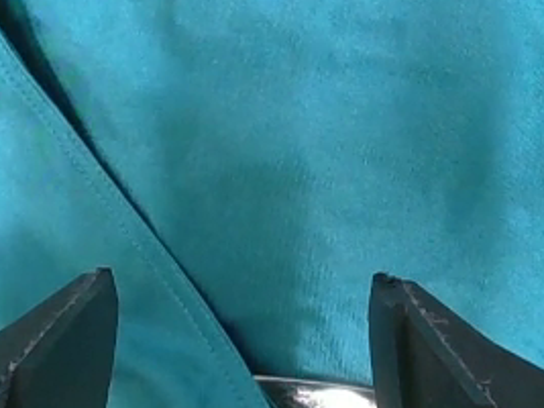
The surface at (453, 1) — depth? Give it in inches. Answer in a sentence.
Seen from the camera, the surface at (453, 1) lies at a depth of 9 inches.

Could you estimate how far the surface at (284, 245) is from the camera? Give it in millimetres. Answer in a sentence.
The z-distance from the camera to the surface at (284, 245) is 251 millimetres.

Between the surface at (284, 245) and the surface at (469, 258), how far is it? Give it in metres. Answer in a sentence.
Measured point to point, the surface at (469, 258) and the surface at (284, 245) are 0.06 metres apart.

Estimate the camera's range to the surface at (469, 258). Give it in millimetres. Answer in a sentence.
In this image, the depth of the surface at (469, 258) is roughly 231 millimetres.

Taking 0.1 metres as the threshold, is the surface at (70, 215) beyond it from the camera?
yes

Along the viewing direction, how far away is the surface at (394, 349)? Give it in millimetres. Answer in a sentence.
The estimated depth of the surface at (394, 349) from the camera is 136 millimetres.

